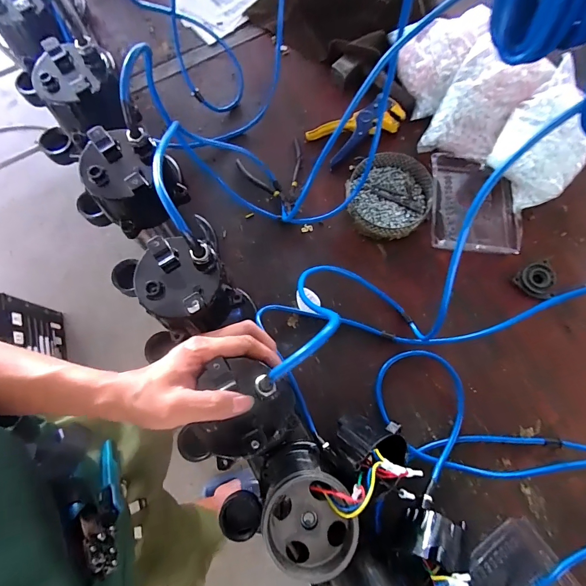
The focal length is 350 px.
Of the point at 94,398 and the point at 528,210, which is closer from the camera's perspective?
the point at 94,398

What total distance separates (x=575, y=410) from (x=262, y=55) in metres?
0.832

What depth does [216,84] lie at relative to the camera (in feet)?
2.317

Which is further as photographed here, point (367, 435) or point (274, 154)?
point (274, 154)

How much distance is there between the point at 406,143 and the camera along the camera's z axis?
0.649 metres

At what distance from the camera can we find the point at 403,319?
21.90 inches

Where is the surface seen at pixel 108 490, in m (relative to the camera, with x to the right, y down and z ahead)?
(-0.223, 0.240, 0.411)

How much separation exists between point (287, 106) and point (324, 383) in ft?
1.688

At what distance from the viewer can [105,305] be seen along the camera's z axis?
1.913 metres

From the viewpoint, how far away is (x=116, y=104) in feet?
1.359

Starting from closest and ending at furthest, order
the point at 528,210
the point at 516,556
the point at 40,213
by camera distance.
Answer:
the point at 516,556
the point at 528,210
the point at 40,213

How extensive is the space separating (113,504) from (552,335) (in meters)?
0.669

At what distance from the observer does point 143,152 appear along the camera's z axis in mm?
374

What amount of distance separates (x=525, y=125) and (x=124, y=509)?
0.819 metres

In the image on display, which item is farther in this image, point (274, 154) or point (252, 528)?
point (274, 154)

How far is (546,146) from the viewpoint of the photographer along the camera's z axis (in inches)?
22.26

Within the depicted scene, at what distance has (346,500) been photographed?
0.321m

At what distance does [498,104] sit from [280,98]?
0.385m

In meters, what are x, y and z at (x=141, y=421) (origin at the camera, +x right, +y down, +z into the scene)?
(-0.125, 0.107, 0.282)

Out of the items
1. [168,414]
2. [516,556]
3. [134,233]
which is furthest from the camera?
[516,556]

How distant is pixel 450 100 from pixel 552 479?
632 millimetres

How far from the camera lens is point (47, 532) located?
0.280m

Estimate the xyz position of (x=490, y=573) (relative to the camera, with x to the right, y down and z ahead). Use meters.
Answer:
(0.277, 0.395, 0.471)
